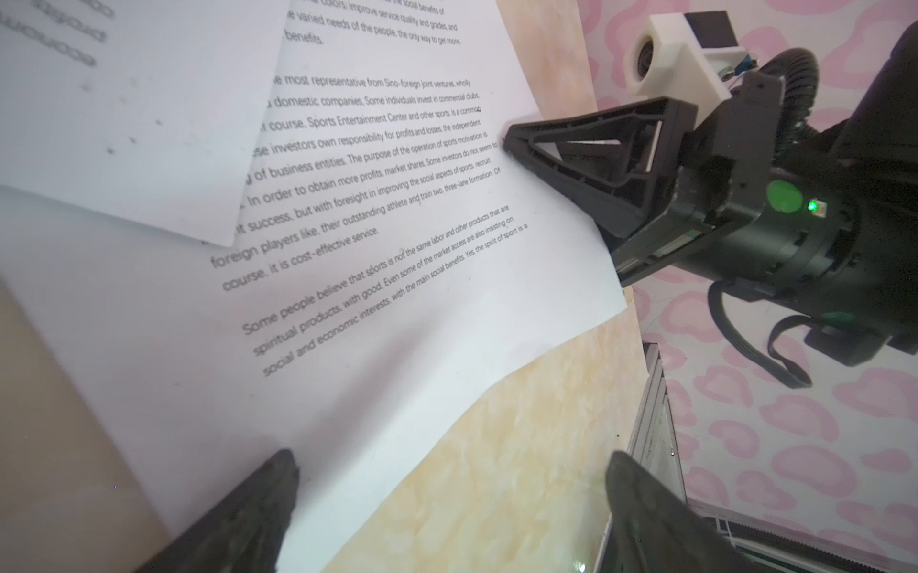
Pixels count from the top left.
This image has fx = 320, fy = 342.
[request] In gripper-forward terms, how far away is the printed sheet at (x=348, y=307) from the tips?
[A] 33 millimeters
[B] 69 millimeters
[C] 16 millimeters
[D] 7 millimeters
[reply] A
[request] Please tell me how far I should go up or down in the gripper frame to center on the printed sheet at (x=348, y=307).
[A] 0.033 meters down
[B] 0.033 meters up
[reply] B
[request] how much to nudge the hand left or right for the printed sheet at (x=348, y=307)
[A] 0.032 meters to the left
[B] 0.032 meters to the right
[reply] A
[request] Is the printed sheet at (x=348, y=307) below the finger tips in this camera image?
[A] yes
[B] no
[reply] B
